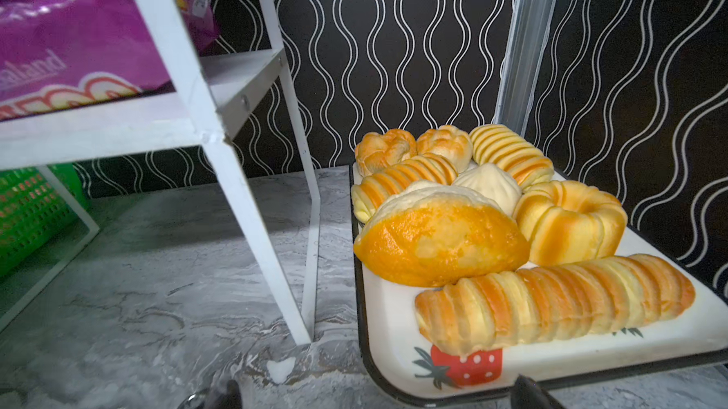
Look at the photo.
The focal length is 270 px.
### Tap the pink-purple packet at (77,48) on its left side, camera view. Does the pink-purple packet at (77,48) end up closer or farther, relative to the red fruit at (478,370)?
closer

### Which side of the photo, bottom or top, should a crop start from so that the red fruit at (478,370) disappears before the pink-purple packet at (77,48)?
bottom

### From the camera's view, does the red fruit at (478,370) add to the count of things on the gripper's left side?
no

